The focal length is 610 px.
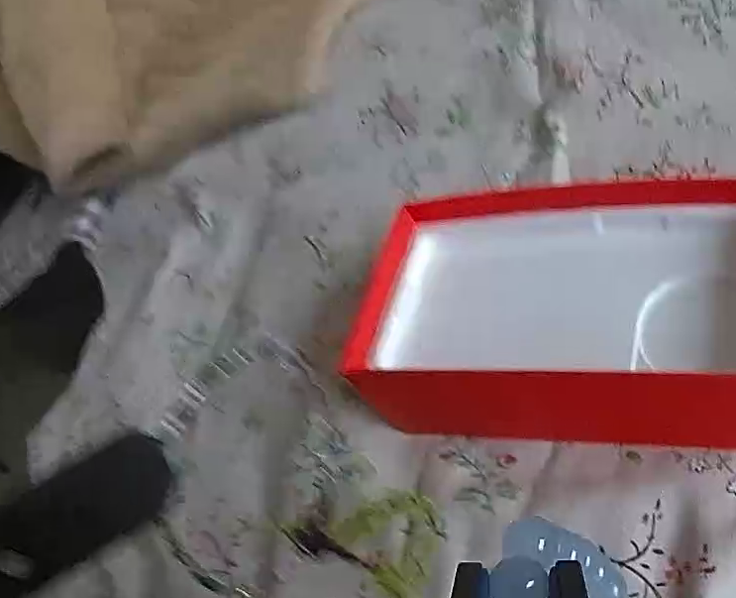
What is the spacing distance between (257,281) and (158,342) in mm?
117

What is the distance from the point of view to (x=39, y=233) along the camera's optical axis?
2.769 ft

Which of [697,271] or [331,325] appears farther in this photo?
[331,325]

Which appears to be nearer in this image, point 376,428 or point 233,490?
point 376,428

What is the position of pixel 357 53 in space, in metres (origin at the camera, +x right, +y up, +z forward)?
(-0.018, 0.204, 0.481)

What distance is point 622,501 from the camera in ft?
0.670

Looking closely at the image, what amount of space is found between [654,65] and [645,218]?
0.503ft

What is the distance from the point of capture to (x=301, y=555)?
266 mm

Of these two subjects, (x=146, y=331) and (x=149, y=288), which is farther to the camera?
(x=149, y=288)

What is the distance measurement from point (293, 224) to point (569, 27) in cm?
22.8

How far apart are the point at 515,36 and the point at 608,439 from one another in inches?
11.31

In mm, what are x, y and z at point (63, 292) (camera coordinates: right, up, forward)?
(-402, 28, 734)

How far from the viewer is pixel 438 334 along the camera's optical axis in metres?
0.258

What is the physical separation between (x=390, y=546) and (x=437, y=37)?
356 millimetres

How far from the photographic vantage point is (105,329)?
2.076 feet

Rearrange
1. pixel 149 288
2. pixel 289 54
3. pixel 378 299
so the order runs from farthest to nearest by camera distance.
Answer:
pixel 149 288
pixel 289 54
pixel 378 299

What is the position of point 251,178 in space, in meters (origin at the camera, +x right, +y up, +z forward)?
(-0.102, 0.105, 0.513)

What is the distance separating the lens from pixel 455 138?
0.394 m

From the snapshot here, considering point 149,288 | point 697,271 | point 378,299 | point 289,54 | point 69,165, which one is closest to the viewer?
point 697,271

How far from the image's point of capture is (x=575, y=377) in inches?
7.48

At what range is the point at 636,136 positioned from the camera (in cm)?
31.2

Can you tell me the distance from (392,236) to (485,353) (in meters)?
0.074

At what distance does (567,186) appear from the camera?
24.4cm
